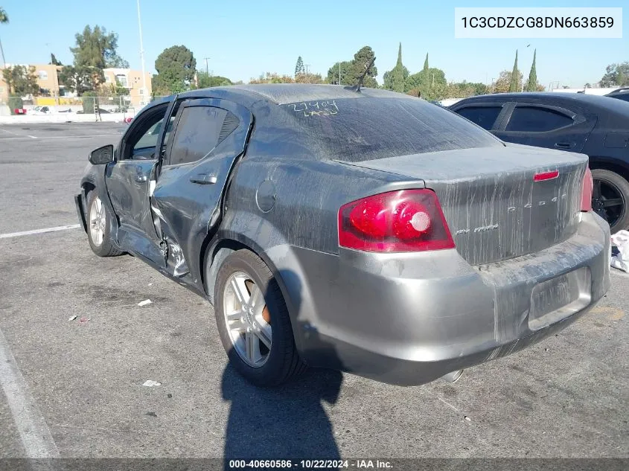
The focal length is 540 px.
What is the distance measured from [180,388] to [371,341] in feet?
4.19

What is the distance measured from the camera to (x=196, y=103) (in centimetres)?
372

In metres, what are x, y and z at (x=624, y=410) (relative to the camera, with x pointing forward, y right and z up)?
(2.73, 1.57, -0.89)

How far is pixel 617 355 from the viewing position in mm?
3318

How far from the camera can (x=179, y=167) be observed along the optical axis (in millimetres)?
3648

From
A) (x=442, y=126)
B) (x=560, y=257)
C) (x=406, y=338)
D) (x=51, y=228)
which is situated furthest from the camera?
(x=51, y=228)

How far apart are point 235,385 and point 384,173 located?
151 centimetres

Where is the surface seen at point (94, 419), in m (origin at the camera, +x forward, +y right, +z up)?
(2.71, -1.11, -0.93)

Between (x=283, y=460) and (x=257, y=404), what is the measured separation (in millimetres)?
486

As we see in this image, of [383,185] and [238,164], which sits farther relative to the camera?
[238,164]

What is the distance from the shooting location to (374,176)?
2355 mm

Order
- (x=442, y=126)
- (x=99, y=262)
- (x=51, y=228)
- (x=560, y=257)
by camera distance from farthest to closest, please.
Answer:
1. (x=51, y=228)
2. (x=99, y=262)
3. (x=442, y=126)
4. (x=560, y=257)

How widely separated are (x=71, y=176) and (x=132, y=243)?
7925 millimetres

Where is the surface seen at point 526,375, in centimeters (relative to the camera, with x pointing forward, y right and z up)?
(309, 122, -80)

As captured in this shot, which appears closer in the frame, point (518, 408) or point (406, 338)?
point (406, 338)

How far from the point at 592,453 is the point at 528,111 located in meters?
4.66

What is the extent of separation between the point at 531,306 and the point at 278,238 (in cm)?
122

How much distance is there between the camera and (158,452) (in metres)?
2.46

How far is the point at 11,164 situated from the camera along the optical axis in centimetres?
1355

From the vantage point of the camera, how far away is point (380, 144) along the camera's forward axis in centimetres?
288

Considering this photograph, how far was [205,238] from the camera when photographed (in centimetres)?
324

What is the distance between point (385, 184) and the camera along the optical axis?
2.27 meters

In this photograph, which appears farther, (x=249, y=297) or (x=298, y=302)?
(x=249, y=297)
